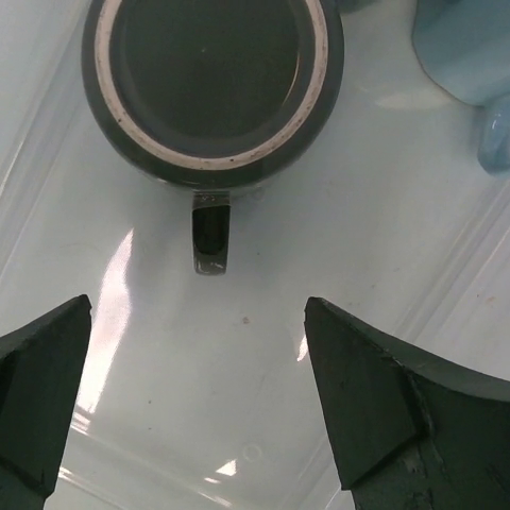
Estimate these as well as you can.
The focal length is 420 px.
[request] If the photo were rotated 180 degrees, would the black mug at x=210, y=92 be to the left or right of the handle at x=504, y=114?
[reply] right
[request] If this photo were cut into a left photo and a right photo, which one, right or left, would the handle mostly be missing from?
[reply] left
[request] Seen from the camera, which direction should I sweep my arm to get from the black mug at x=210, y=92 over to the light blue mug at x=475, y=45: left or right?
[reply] right
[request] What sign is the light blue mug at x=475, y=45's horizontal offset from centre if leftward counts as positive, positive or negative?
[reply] negative
